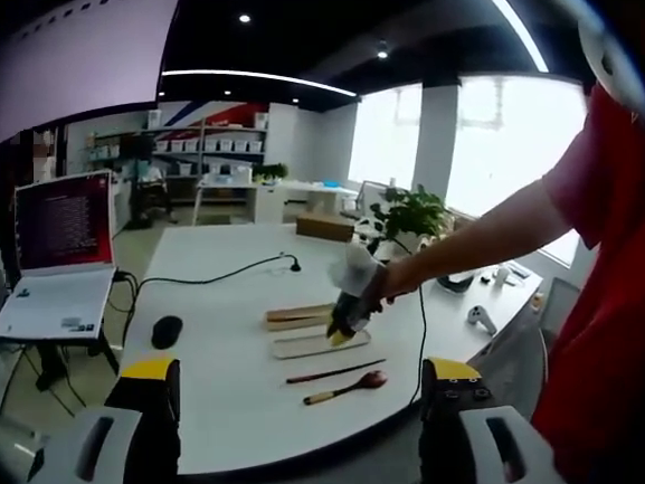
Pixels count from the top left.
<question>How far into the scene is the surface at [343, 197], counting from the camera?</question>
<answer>3.64 metres.</answer>
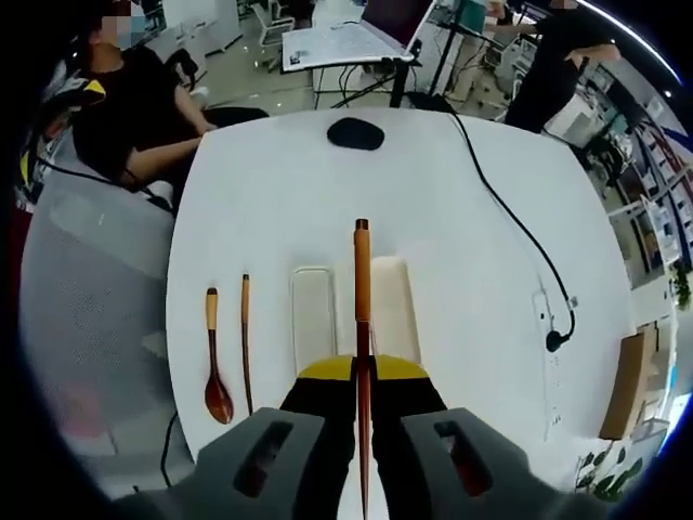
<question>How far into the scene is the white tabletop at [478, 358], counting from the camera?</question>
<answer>0.26 metres.</answer>
